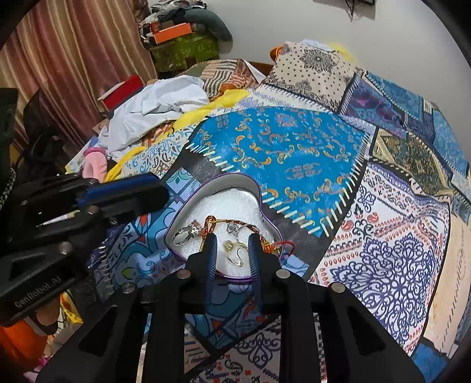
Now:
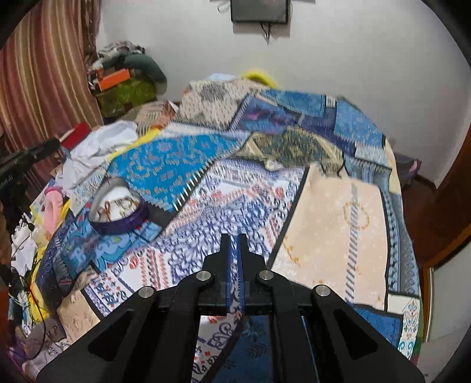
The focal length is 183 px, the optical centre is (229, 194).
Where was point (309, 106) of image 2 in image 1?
[408, 105]
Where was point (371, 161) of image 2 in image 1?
[463, 192]
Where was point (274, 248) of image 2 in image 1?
[428, 306]
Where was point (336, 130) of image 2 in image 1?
[435, 144]
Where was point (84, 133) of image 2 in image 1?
[136, 86]
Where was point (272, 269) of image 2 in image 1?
[424, 330]
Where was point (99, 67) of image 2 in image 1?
[153, 20]
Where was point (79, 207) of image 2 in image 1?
hidden
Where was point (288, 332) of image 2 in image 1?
on the gripper
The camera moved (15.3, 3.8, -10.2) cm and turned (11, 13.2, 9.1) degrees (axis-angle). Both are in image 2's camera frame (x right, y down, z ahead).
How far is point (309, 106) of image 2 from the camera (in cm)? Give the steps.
Match in image 1: (408, 105)
Lens distortion: too large to triangulate
Depth ≈ 60.9 cm
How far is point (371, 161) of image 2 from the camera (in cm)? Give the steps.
Match in image 1: (463, 192)
Lens distortion: too large to triangulate
Depth ≈ 39.3 cm
